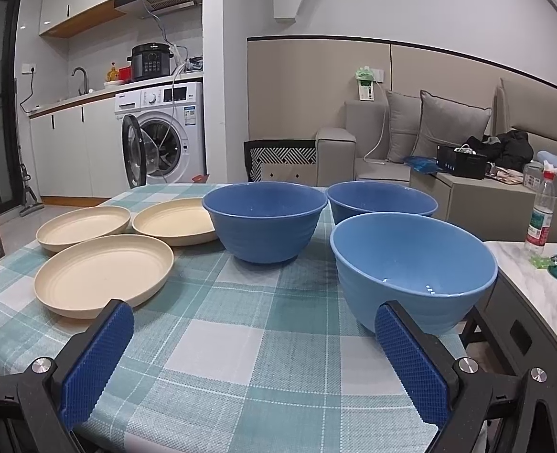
[INFO] depth diff the spot at pixel (x=308, y=158) - the spot at pixel (x=257, y=223) (meters): 1.76
[INFO] depth diff the spot at pixel (x=93, y=75) - the spot at pixel (x=91, y=105) (meters): 0.42
[INFO] depth diff the spot at pixel (x=66, y=178) - the spot at pixel (x=269, y=297) (meters): 1.64
